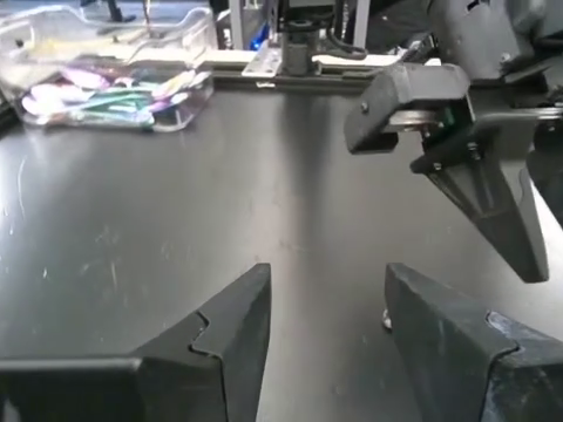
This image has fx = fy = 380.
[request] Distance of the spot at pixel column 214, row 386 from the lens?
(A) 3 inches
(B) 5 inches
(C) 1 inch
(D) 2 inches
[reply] D
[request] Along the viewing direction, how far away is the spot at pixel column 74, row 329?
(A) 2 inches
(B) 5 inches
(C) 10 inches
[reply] C
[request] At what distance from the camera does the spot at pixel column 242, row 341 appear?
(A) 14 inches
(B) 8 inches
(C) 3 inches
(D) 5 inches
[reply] C
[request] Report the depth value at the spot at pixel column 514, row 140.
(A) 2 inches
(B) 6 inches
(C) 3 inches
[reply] B
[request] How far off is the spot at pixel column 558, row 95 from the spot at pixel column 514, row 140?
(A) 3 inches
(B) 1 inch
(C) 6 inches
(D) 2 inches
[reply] D
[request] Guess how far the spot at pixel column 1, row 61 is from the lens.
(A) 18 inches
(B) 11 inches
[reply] A
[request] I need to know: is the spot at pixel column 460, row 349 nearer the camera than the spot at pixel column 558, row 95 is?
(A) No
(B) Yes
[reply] B
